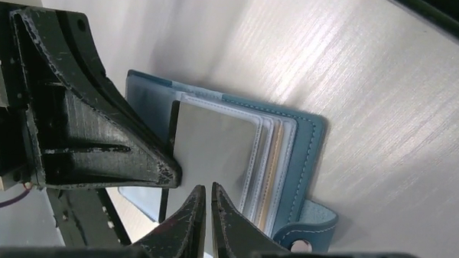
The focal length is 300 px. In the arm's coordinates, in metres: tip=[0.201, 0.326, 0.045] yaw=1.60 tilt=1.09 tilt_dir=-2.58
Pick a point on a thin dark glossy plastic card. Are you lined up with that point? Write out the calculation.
Thin dark glossy plastic card: at (216, 151)
Going straight down, the gripper lands at: (239, 187)
Error right in the picture ~ -0.014 m
Error up in the picture ~ 0.019 m
Picture right, in the arm's axes = (cos(yaw), sin(yaw)) = (cos(1.60), sin(1.60)) = (-0.029, 1.000)
Picture up, in the arm's axes = (-sin(yaw), cos(yaw)) = (-1.000, -0.029)
Move = error right * picture right + error up * picture up = -0.014 * (-0.029, 1.000) + 0.019 * (-1.000, -0.029) = (-0.019, -0.015) m
New position = tip + move = (0.201, 0.326) + (-0.019, -0.015) = (0.182, 0.311) m
Distance to move = sqrt((-0.019)**2 + (-0.015)**2) = 0.024 m
Lined up (within 0.02 m)? 0.024 >= 0.02, so no
